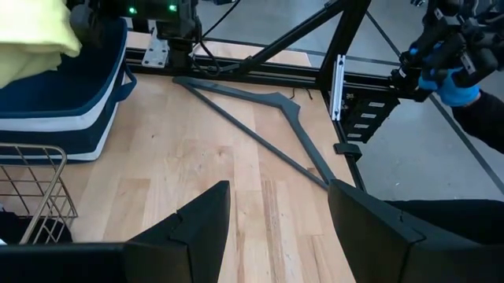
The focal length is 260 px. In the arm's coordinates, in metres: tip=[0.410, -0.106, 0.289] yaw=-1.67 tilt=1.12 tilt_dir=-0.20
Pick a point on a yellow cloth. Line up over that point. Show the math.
Yellow cloth: pixel (37, 35)
Where the gripper would land: below the image
Error right in the image ≈ -0.248 m
Error up in the image ≈ 0.229 m
Image right, in the arm's axes = (cos(yaw), sin(yaw)) = (cos(-1.67), sin(-1.67)) = (-0.099, -0.995)
Image up, in the arm's axes = (-sin(yaw), cos(yaw)) = (0.995, -0.099)
Move = error right × image right + error up × image up = -0.248 × (-0.099, -0.995) + 0.229 × (0.995, -0.099) = (0.252, 0.224) m
New position = tip + move = (0.410, -0.106) + (0.252, 0.224) = (0.662, 0.118) m
Length of the move = √(0.252² + 0.224²) = 0.337 m
Lined up to begin with (within 0.02 m)? 0.337 ≥ 0.02, so no
